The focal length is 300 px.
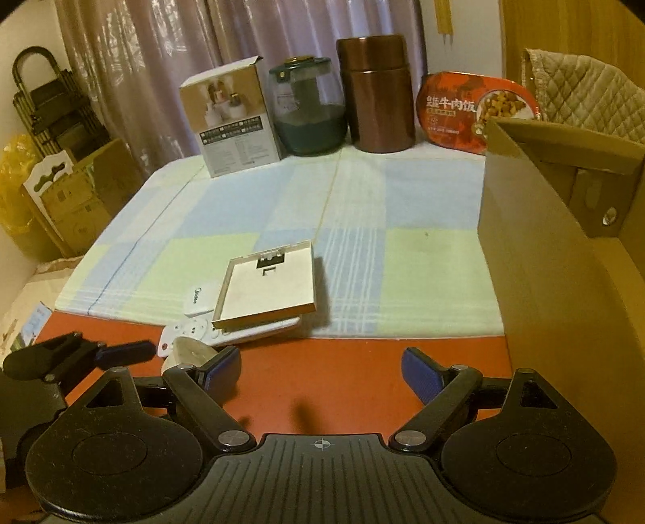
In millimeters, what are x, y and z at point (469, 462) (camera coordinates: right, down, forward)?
(29, 36, 46)

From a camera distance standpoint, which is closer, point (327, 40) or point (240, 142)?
point (240, 142)

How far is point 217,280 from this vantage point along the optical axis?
0.287 m

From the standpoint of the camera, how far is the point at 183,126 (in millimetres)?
1330

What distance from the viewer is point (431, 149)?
42.9 centimetres

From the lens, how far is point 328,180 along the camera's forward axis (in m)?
0.408

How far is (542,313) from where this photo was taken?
134mm

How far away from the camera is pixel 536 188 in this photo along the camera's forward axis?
13.0 cm

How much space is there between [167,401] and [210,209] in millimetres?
384

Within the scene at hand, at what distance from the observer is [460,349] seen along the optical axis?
20.5 cm

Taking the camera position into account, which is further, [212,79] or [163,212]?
[163,212]

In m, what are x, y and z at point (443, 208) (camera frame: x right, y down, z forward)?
(0.141, -0.082, 0.322)

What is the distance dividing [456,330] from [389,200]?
19.0 cm

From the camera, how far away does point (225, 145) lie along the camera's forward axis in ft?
1.490

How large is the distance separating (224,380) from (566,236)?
0.526 ft

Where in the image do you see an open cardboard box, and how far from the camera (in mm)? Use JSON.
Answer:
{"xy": [536, 258], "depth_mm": 141}

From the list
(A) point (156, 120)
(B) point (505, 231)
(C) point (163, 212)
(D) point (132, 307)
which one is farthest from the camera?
(A) point (156, 120)

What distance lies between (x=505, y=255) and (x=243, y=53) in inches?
53.85
